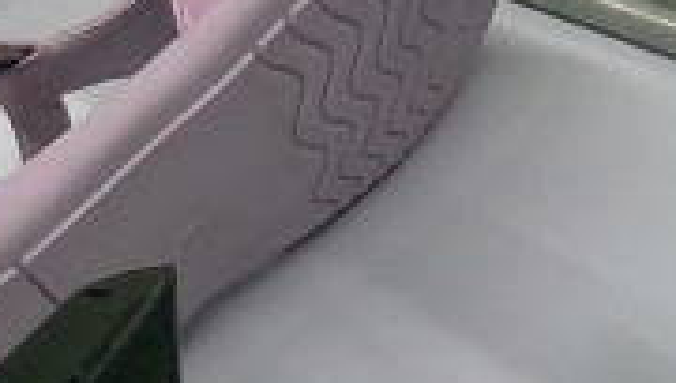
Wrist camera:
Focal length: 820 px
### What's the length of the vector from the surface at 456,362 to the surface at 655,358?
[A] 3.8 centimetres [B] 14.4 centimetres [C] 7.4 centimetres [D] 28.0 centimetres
A

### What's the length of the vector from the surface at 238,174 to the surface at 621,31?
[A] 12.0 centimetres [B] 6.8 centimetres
A

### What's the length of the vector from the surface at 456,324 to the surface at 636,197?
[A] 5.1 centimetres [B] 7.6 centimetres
A

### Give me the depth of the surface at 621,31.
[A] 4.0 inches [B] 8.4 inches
B

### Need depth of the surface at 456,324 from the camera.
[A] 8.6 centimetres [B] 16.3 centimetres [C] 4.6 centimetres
B

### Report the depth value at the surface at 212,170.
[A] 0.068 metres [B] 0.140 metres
B

